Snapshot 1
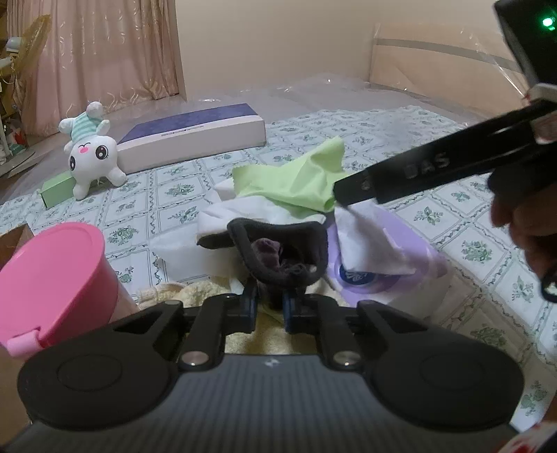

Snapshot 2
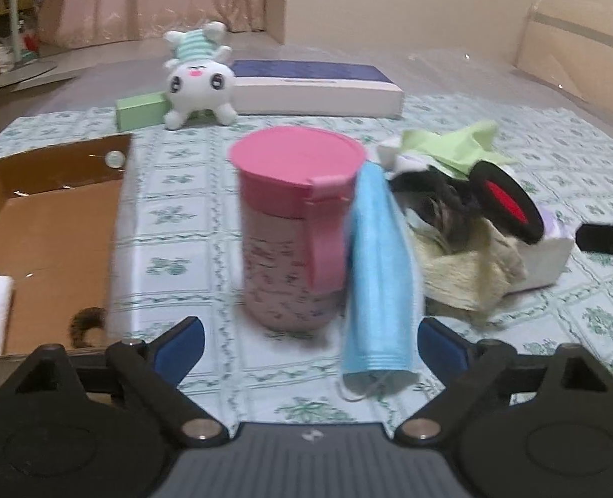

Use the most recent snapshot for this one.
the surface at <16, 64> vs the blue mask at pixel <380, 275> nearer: The blue mask at pixel <380, 275>
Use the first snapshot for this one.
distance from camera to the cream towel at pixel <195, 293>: 159 mm
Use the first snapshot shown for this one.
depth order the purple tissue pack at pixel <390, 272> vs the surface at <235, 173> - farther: The surface at <235, 173>
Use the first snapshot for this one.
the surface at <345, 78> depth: 1427 mm
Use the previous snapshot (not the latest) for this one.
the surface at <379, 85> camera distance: 1428 mm
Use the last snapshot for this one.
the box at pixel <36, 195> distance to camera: 409 mm
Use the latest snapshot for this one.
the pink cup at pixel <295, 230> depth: 232 mm
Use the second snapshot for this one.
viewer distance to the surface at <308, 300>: 274 mm
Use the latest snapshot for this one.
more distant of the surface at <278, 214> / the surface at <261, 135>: The surface at <261, 135>
